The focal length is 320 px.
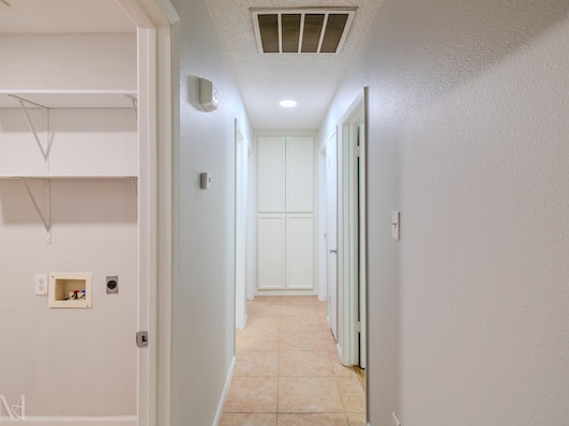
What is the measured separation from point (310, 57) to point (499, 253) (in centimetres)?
196

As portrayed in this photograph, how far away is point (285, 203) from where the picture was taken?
4.66 meters

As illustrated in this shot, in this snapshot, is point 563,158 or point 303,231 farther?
point 303,231

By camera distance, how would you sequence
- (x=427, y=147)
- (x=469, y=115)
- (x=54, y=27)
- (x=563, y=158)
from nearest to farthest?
(x=563, y=158) → (x=469, y=115) → (x=427, y=147) → (x=54, y=27)

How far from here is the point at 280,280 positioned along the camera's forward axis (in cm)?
466

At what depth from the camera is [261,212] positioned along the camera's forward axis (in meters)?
4.64

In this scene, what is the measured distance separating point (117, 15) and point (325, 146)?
253cm

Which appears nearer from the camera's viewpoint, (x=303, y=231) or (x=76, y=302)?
(x=76, y=302)

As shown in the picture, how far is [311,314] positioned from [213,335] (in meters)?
2.22

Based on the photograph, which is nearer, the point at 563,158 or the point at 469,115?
the point at 563,158

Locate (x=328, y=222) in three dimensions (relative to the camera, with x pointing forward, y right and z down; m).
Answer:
(3.52, 0.48, 0.10)

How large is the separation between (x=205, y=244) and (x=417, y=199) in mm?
1054

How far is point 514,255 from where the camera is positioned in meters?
0.71

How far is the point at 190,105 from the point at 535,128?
120 centimetres

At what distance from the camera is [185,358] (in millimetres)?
1338

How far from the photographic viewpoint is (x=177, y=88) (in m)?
1.16

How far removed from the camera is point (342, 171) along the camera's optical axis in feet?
8.93

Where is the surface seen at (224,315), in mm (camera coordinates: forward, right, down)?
(2317, -432, 735)

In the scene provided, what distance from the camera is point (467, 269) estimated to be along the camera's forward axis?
0.90m

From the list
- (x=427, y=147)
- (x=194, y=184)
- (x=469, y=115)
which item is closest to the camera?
(x=469, y=115)

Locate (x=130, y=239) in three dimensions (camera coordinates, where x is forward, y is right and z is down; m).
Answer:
(1.96, -0.95, 0.16)

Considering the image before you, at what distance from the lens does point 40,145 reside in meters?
1.90

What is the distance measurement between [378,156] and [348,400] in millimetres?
1699
